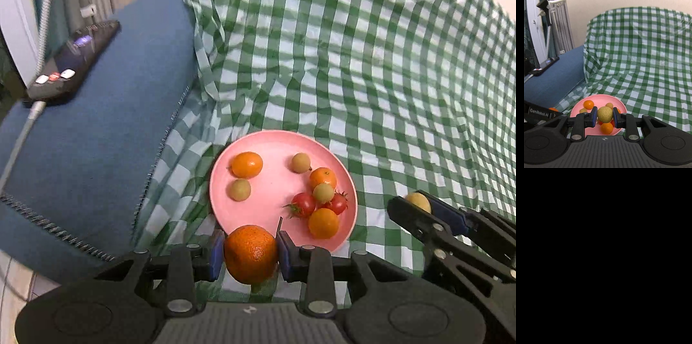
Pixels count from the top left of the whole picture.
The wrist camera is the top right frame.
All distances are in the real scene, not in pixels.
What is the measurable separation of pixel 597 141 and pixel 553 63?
42.5 cm

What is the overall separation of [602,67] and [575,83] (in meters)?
0.208

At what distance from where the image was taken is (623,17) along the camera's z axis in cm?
53.3

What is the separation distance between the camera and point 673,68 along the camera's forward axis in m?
0.492

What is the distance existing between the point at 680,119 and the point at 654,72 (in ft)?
1.073

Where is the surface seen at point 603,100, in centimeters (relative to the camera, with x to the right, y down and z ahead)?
(-2.0, 6.5, 38.9)

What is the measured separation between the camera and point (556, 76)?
350 millimetres

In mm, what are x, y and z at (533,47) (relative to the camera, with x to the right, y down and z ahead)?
(-821, -422, 784)

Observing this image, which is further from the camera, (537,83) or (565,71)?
(565,71)

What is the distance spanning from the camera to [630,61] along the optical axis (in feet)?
1.926

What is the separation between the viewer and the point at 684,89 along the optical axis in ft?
1.281

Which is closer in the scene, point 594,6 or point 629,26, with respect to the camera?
point 629,26

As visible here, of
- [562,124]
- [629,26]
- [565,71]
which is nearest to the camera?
[562,124]

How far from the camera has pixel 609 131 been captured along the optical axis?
258mm

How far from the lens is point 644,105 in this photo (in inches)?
14.14

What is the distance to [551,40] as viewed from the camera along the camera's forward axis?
694 millimetres

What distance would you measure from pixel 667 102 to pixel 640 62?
30.8cm
